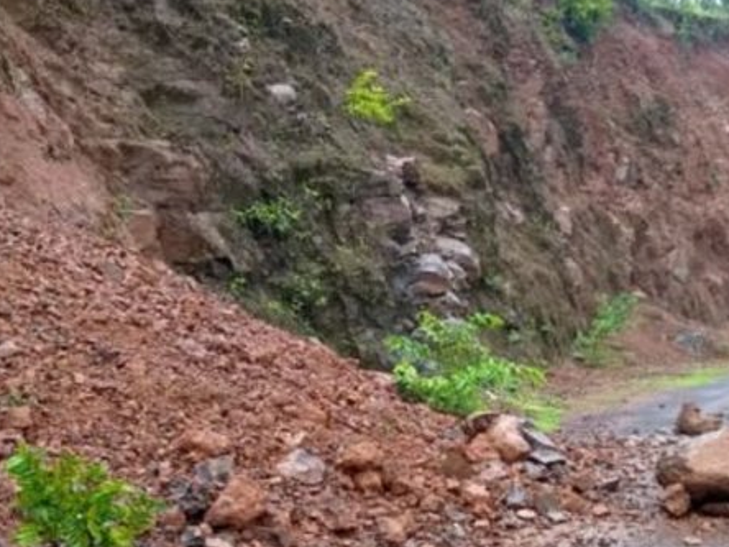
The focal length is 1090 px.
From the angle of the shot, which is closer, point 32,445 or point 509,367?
point 32,445

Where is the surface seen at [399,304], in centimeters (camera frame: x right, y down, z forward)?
(54, 47, 1646)

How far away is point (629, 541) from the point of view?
25.8ft

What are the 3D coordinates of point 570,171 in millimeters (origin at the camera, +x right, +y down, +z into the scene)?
(5189, -2557, 27430)

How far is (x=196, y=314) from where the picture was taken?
397 inches

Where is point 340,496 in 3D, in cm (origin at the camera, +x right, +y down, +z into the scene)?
(-17, 161, 784)

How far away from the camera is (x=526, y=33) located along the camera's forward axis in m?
28.9

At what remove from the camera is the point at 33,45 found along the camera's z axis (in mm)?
14220

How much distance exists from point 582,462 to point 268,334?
324cm

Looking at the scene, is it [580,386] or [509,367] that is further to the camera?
[580,386]

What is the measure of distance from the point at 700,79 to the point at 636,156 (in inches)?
259

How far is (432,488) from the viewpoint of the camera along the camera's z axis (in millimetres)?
8333

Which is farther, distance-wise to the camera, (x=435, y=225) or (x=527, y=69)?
(x=527, y=69)

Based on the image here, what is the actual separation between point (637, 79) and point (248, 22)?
1709 centimetres

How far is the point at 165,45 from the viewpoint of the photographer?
16.1 m

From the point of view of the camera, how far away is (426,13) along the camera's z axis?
84.3 ft

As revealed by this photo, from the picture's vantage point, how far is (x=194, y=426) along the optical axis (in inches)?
314

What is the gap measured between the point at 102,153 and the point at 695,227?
19.1 meters

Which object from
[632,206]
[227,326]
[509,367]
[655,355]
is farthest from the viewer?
[632,206]

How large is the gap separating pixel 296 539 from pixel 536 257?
50.1 feet

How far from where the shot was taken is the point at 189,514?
7.04m

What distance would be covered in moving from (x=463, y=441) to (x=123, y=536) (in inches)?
155

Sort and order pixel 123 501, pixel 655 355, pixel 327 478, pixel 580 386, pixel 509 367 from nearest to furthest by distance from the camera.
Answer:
1. pixel 123 501
2. pixel 327 478
3. pixel 509 367
4. pixel 580 386
5. pixel 655 355
